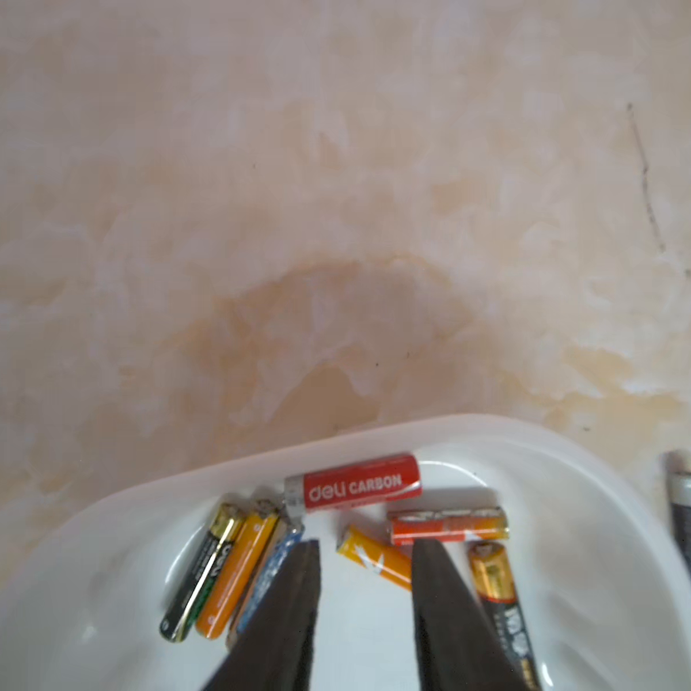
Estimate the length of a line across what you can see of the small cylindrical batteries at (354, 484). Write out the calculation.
True span: about 5.0 cm
Opposite edges: (284, 498), (420, 472)
Apparent span = sqrt((420 - 284)^2 + (498 - 472)^2) = 138 px
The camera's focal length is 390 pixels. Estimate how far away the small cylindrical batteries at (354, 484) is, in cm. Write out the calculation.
Distance from the camera = focal length * true span / apparent span = 390 * 5.0 / 138 = 14.1 cm
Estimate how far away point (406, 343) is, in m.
0.16
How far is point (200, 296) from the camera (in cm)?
16.2
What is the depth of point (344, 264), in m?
0.17
